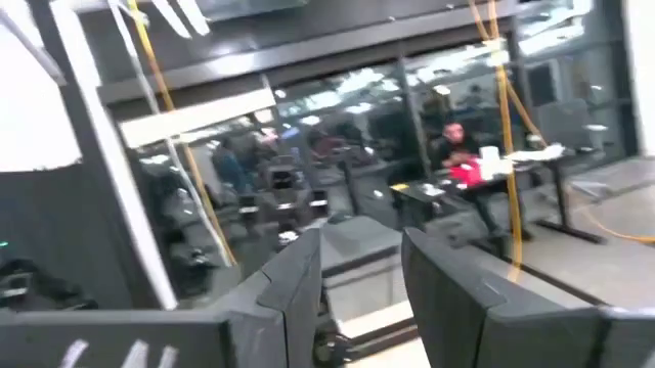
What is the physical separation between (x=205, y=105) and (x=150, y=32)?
891mm

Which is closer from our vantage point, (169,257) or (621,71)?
(169,257)

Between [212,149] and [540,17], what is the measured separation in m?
4.45

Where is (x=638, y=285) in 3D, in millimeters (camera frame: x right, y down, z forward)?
(1970, 658, 2141)

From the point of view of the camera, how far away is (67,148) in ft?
9.81

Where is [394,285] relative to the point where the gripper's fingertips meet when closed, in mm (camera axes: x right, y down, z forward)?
(522, 872, 2814)

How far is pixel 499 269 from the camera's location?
2.78 metres

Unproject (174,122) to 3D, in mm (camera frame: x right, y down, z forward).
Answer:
(-1838, -718, 3827)

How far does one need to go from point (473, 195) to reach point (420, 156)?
44.16 inches

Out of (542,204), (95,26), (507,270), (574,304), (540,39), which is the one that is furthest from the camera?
(540,39)

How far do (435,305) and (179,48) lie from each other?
4.02 metres

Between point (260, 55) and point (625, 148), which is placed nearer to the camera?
point (260, 55)

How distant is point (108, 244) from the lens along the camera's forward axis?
2.93 meters

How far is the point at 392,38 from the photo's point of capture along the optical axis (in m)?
3.88

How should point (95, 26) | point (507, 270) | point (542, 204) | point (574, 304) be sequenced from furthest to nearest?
point (542, 204) > point (95, 26) > point (507, 270) > point (574, 304)

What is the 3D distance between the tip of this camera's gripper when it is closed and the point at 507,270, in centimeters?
306.6

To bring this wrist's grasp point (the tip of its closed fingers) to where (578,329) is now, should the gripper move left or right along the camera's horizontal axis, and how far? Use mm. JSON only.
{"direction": "right", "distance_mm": 19}

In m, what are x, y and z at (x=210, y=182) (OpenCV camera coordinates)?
(-1.468, -0.022, 3.956)

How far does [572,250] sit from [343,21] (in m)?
3.21

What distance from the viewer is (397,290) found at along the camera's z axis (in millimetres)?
2836

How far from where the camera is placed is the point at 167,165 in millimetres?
3857

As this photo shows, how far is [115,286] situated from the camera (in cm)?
290.9

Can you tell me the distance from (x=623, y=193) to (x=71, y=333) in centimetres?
471.0

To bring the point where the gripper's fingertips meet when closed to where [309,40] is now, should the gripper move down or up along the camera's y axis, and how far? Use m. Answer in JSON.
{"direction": "up", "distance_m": 1.622}

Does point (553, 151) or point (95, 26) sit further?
point (95, 26)

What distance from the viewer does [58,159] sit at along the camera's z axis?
9.755 feet

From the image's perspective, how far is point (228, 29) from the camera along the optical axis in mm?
3531
